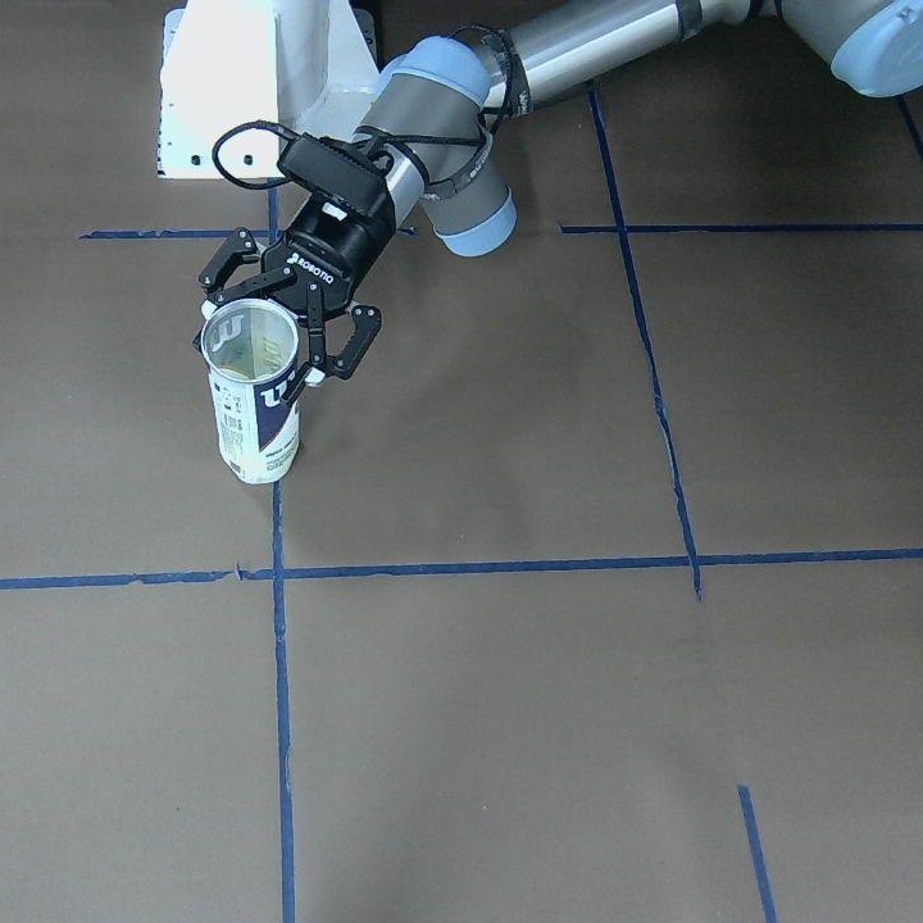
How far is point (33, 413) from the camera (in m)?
0.889
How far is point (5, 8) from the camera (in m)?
1.121
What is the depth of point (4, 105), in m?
1.056
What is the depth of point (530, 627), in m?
0.824
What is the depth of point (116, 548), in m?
0.841
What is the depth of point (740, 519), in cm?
87.9
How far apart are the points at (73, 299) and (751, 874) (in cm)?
84.4
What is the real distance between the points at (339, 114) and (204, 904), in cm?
85.4
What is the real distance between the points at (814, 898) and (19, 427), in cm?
83.2
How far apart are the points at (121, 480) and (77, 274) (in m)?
0.252
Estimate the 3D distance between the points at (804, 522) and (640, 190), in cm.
43.2
